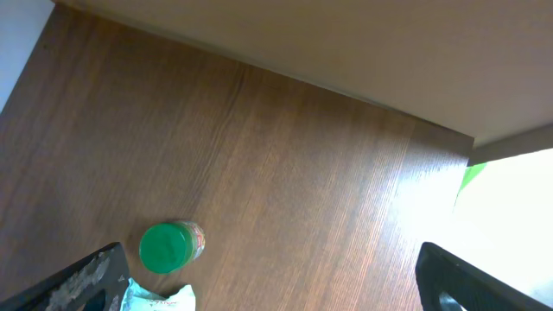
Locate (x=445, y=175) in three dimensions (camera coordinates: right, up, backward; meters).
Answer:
(0.273, -0.034, -0.443)

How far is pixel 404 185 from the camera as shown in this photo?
0.45m

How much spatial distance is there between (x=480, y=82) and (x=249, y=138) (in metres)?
0.33

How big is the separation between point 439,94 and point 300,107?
0.20 m

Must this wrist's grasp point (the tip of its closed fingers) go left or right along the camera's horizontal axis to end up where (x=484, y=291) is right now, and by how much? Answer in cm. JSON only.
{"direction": "right", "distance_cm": 5.0}

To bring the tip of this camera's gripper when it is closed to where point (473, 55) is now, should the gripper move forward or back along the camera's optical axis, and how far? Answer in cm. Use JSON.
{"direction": "forward", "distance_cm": 19.4}

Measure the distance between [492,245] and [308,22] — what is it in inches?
31.26

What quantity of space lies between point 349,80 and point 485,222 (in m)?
0.61

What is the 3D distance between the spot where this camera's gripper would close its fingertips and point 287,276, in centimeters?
37.6

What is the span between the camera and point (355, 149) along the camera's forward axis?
0.46 m

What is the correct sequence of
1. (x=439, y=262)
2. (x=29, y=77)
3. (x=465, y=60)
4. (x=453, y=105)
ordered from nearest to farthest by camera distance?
(x=439, y=262) < (x=465, y=60) < (x=453, y=105) < (x=29, y=77)

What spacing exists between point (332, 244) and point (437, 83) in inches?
10.77

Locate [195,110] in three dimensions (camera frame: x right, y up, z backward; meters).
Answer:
(-0.137, 0.077, -0.490)

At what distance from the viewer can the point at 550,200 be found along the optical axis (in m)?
0.74

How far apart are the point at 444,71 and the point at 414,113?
0.13m

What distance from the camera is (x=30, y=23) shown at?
0.52 meters

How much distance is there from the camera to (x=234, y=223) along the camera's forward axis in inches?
17.89

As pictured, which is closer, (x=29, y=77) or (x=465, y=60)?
(x=465, y=60)

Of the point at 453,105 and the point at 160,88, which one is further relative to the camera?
the point at 160,88

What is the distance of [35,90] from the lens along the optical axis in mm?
520

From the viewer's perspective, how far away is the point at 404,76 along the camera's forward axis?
0.37 metres

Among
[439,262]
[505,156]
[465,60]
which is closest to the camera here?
[439,262]

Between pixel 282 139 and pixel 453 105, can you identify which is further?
pixel 282 139

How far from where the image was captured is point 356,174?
0.45 meters

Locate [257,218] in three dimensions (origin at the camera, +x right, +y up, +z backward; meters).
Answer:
(-0.026, -0.103, -0.453)

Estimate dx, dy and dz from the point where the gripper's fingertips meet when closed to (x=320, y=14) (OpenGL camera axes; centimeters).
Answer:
(5.2, 19.2, -21.8)

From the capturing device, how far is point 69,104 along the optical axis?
20.08 inches
